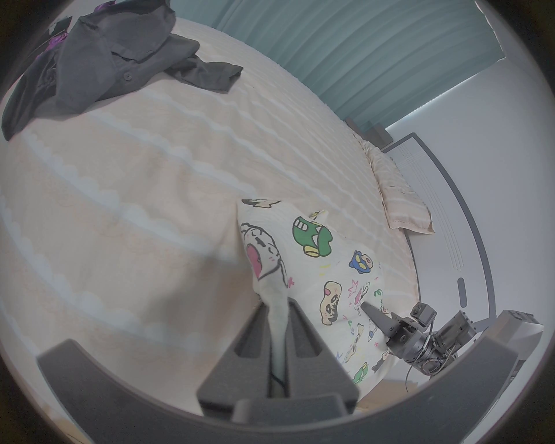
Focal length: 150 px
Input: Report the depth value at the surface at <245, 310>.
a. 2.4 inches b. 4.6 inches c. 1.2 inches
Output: b
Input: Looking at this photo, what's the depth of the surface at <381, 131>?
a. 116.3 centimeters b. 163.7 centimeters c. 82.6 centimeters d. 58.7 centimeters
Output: a
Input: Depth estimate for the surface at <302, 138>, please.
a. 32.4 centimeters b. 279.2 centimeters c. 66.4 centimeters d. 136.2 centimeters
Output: a
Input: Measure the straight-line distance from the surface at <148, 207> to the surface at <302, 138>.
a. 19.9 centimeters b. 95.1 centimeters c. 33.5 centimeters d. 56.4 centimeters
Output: c
